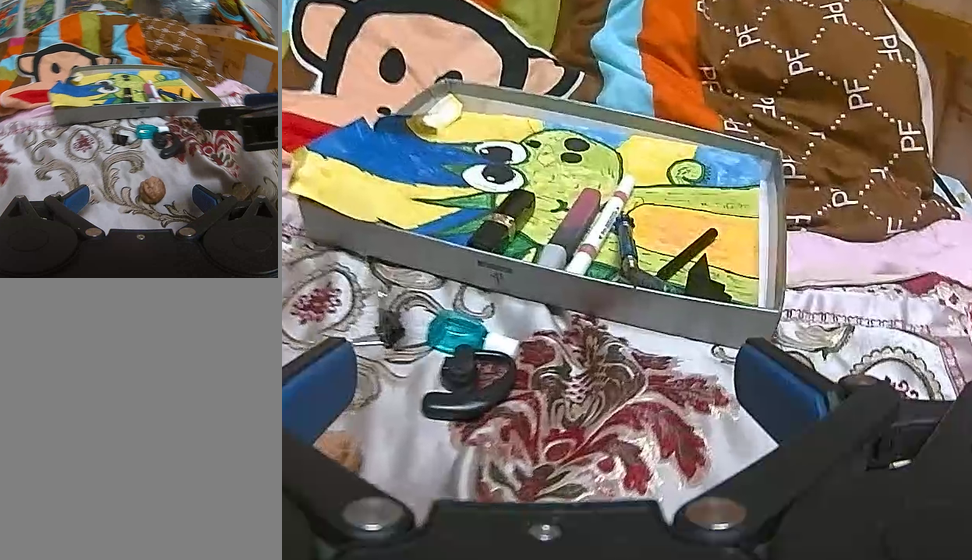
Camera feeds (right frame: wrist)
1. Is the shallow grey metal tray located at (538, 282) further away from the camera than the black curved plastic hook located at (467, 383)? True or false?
true
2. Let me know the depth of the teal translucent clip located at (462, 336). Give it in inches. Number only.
13.8
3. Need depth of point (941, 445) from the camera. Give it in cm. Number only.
7.2
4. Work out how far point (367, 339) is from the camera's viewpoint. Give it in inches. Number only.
13.8
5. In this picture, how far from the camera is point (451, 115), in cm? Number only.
62.6
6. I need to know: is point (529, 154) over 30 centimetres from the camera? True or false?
true
